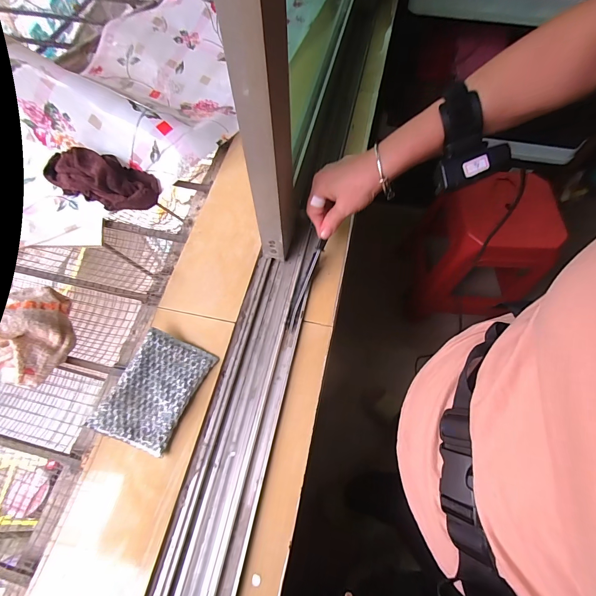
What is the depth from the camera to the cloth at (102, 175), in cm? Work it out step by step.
Opposite edges: (47, 162), (157, 203)
Real span across the view ≈ 19.2 cm
Span in pixels = √((157 - 47)² + (203 - 162)²) = 117 px
Focal length ≈ 330 px
Depth = focal length · real span / span in pixels = 330 · 19.2 / 117 = 54.2 cm
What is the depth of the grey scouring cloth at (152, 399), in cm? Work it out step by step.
Opposite edges: (182, 340), (123, 442)
Real span across the view ≈ 14.3 cm
Span in pixels = √((182 - 123)² + (442 - 340)²) = 118 px
Depth = focal length · real span / span in pixels = 330 · 14.3 / 118 = 40.0 cm
